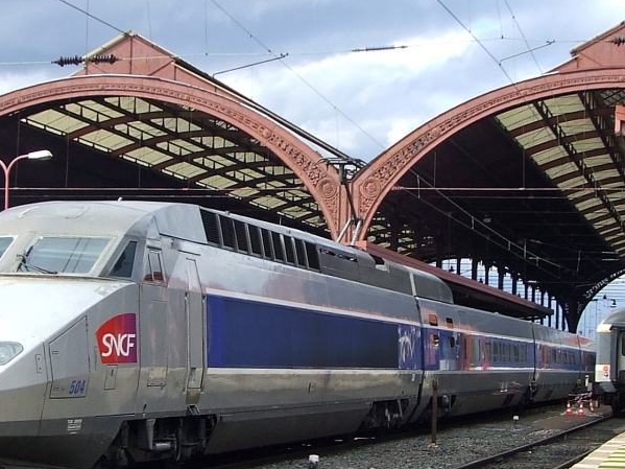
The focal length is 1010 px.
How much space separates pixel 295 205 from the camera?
50777mm

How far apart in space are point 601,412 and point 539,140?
1020 cm

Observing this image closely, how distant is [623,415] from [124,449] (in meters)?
25.7

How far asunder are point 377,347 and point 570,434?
278 inches

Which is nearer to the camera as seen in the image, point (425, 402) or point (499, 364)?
point (425, 402)

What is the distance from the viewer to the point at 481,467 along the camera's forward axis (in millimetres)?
15363

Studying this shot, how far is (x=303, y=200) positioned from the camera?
1941 inches

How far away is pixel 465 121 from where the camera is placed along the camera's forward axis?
31288mm

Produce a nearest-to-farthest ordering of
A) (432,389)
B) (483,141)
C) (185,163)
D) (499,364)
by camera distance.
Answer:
(432,389)
(499,364)
(483,141)
(185,163)

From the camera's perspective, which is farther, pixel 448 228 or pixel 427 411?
pixel 448 228

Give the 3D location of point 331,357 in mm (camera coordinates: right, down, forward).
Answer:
(307, 2013, 16481)

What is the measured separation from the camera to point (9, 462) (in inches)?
386

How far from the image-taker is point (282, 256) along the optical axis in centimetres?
1547

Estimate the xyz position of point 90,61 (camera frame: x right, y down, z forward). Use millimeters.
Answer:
(-7167, -5581, 33054)

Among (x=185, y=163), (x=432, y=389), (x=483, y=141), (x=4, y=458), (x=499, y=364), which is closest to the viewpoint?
(x=4, y=458)

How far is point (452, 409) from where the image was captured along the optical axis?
24.1 m

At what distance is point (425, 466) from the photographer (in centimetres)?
1524

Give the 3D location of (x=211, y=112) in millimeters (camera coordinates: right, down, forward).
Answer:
(-3192, -3849, 32197)

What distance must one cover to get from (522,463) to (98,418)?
8.55 m

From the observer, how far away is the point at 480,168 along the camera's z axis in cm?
3974

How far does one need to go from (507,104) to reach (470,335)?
8534mm

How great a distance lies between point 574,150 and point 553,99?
714 centimetres

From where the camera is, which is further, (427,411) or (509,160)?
(509,160)
